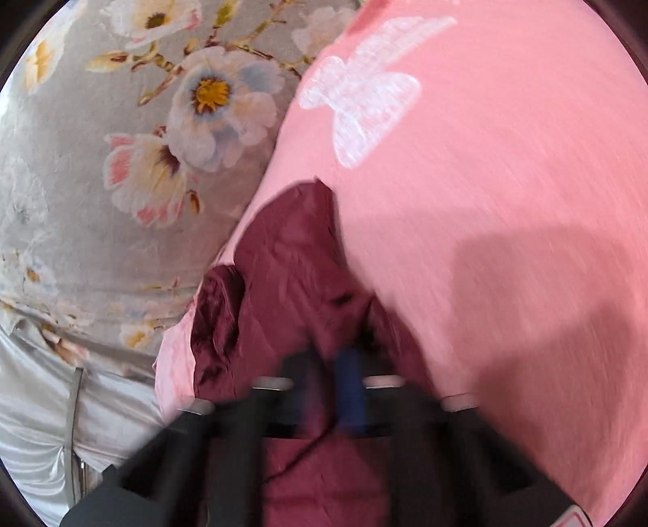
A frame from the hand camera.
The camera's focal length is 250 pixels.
Report the depth value at the jacket at [292, 276]. In inches, please. Answer: 6.7
In this image, is the point at [205, 251] over 10 in away from the camera? Write 1 for yes and 0 for no. Answer: 1
How far does the point at [282, 289] lie from the point of view of this shot in inches? Answer: 6.9
What is the depth value of the point at [286, 147] in inches? Answer: 13.4
Give me the depth of the pink blanket at [506, 183]. In inches, please. Answer: 3.4
Please tell me the depth of the point at [296, 100] as seen from the camera. In inches, please. Answer: 14.0
what is distance between the pink blanket at [506, 183] and the jacket at [292, 276]
In inches, please. Answer: 5.5
Distance of the point at [480, 147] from the lens in inches? Answer: 3.9
